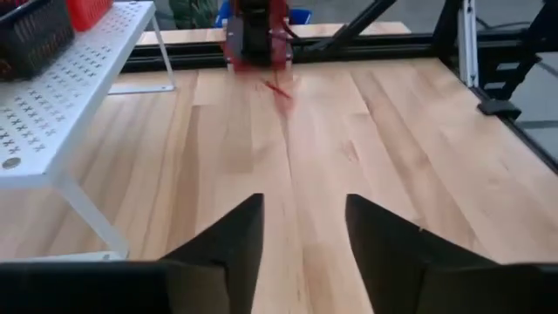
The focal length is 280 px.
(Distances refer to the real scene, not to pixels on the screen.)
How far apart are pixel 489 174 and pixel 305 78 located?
313 mm

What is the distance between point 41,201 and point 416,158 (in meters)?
0.463

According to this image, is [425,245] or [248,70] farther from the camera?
[248,70]

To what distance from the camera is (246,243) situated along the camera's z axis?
76mm

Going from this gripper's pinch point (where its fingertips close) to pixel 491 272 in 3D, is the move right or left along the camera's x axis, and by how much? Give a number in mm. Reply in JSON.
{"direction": "right", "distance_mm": 21}

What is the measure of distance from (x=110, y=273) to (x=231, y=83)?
0.489 meters

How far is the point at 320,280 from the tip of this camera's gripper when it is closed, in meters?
0.182

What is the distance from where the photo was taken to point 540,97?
1832mm

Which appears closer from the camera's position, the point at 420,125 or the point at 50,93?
the point at 50,93

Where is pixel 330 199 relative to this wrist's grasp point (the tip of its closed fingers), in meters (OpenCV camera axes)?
(0.047, 0.027, 0.217)

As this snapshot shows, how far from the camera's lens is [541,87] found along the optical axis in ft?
6.251

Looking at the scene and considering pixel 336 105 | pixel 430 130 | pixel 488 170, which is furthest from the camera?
pixel 336 105

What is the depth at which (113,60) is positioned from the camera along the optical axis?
0.274m

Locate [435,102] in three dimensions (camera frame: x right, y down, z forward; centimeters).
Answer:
(25.2, -9.3, 45.8)

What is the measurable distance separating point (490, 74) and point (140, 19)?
652 millimetres

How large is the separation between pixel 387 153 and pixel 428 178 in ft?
0.192

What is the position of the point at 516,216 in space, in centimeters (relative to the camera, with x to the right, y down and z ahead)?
(26.1, 6.3, 31.0)

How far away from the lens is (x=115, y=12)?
0.359 metres

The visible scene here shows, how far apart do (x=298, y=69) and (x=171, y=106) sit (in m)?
0.238

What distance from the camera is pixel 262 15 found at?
18.92 inches

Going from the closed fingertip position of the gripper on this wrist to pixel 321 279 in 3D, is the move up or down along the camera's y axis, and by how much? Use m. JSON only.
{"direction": "down", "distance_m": 0.094}

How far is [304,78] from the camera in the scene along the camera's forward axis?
506 millimetres

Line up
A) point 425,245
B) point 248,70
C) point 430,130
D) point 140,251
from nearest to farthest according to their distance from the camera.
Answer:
point 425,245, point 140,251, point 430,130, point 248,70

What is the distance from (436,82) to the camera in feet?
1.639

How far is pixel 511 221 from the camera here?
12.06 inches

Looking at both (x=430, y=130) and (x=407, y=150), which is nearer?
(x=407, y=150)

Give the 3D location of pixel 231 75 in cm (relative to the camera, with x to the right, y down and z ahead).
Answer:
(-9.1, -15.3, 51.5)
